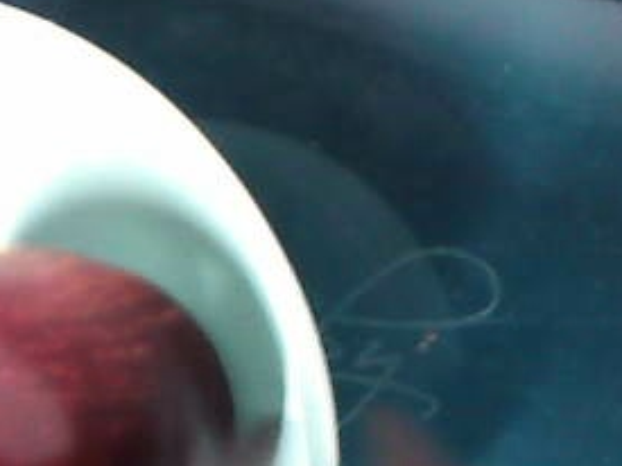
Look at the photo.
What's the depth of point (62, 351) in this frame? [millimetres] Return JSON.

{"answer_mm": 125}

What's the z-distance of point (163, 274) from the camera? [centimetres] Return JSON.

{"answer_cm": 15.4}

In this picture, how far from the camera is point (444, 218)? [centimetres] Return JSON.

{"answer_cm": 16.3}

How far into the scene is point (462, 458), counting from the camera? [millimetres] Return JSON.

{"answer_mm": 160}

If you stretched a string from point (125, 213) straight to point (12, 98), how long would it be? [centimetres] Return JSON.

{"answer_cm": 2.4}

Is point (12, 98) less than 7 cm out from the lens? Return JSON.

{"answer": false}

